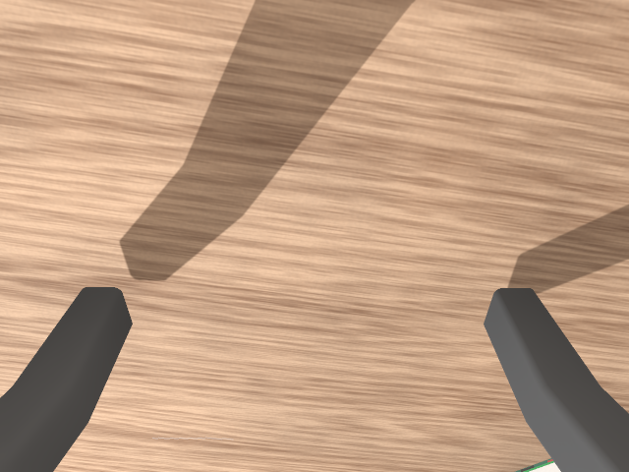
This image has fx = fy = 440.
State the lateral offset of the surface at (x=188, y=387) with respect to the gripper tips. Report lengths in mm. No need to be exact. Answer: I'd say 39 mm to the left.
Figure out the distance from the fingertips to the surface at (x=387, y=274). Report lengths in mm. No need to be exact. Answer: About 22 mm straight-line.
the surface at (x=334, y=46) less than 30 mm from the end effector fingertips
Answer yes or no. Answer: No
How far ahead along the tool axis is the surface at (x=188, y=387) from the TCP? Report lengths in mm. No need to be exact. Answer: Approximately 11 mm.
